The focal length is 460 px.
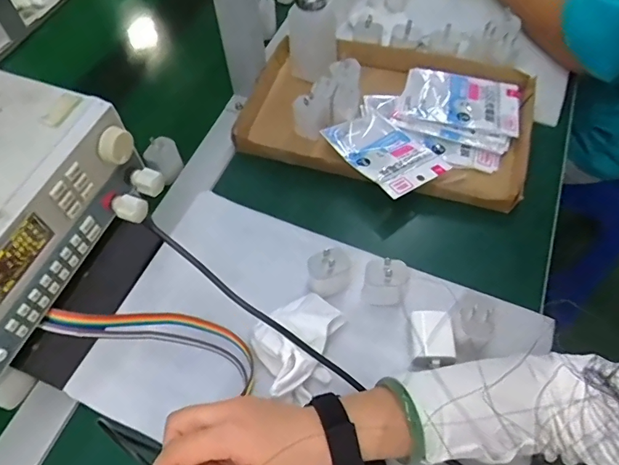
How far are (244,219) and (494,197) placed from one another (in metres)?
0.289

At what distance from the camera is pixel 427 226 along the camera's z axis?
575 mm

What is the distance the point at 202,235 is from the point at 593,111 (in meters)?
0.654

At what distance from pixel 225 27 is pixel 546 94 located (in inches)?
16.48

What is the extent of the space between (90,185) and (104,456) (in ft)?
0.794

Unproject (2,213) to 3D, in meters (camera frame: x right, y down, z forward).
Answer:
(-0.212, -0.013, 0.314)

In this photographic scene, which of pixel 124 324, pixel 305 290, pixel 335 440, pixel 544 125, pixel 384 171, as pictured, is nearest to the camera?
pixel 335 440

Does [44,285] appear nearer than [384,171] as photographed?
Yes

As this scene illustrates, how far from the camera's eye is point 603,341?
113.7 cm

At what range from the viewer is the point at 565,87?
2.039ft

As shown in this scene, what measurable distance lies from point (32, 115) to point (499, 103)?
20.93 inches

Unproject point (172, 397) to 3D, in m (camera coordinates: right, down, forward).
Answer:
(-0.135, 0.162, 0.449)

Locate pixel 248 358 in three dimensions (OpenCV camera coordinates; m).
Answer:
(-0.060, 0.123, 0.453)

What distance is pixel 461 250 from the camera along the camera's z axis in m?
0.590

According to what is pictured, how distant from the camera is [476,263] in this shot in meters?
0.601

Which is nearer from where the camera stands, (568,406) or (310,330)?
(568,406)

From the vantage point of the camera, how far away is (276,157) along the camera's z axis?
587 mm

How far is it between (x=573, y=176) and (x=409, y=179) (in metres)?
0.513

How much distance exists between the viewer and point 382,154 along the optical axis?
1.850 feet

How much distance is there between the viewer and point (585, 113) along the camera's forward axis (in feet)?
2.484

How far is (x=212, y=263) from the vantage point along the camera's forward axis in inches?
19.91

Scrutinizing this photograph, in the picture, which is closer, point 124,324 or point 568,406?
point 568,406

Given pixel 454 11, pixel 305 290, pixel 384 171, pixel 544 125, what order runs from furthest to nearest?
pixel 454 11
pixel 544 125
pixel 384 171
pixel 305 290
